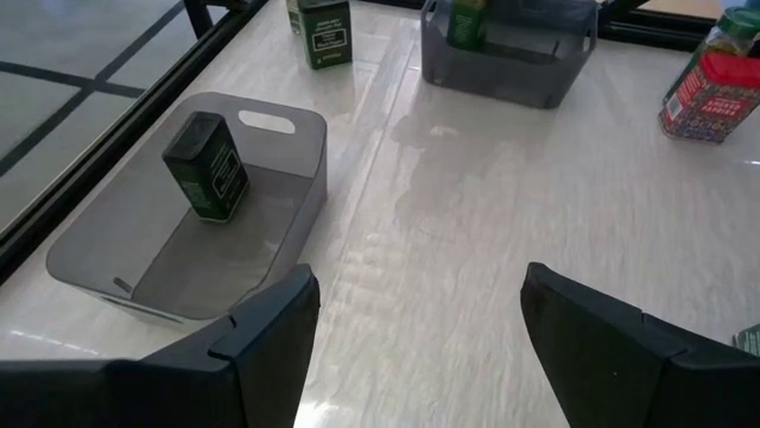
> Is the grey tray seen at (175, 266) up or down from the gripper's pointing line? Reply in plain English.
In the gripper's own frame, the vertical direction toward the grey tray seen at (175, 266) is down.
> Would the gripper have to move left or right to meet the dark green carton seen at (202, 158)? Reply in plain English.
Relative to the gripper, the dark green carton seen at (202, 158) is on the left.
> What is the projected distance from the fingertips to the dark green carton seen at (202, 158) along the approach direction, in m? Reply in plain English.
Looking down the gripper's axis, the fingertips are behind the dark green carton seen at (202, 158) by 0.235 m.
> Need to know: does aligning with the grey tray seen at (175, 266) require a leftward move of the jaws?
yes
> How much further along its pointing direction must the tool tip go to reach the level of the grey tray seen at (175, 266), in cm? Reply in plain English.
To be level with the grey tray seen at (175, 266), the gripper must still advance 22.7 cm.
